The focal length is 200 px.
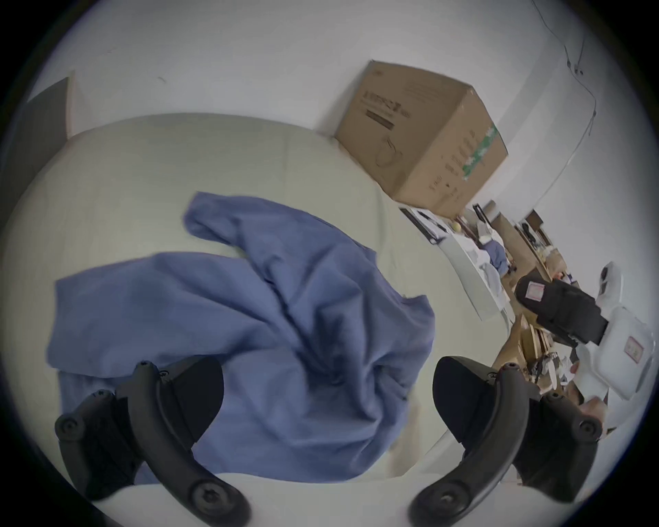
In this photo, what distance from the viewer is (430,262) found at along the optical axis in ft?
1.550

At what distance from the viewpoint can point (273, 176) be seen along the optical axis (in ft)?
1.338

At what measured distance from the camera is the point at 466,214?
93.8 cm

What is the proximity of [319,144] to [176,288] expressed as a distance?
74.9 cm

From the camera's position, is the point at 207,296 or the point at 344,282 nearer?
the point at 207,296

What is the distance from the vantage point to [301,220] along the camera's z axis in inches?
12.80

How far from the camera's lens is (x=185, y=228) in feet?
0.771

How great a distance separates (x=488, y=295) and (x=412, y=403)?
402 mm

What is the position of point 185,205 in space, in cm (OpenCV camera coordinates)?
(-24.1, -9.8, 25.7)

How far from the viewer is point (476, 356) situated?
0.332 m

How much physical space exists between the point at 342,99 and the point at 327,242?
931 millimetres

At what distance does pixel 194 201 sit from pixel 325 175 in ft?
1.196

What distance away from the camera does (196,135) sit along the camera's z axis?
41.0 centimetres

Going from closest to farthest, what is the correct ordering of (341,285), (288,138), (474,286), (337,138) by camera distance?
(341,285), (474,286), (288,138), (337,138)

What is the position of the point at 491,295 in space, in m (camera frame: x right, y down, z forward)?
(0.449, 0.087, 0.418)

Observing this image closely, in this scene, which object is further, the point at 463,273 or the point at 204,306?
the point at 463,273

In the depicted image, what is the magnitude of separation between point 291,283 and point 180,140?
0.543 meters

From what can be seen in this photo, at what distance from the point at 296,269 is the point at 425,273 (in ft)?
1.070

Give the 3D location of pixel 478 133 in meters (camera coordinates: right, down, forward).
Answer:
(0.533, -0.468, 0.457)

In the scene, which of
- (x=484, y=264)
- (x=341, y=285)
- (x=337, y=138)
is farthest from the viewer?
(x=337, y=138)

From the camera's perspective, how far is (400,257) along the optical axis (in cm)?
41.8

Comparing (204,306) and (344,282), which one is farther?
(344,282)

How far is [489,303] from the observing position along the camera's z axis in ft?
1.380
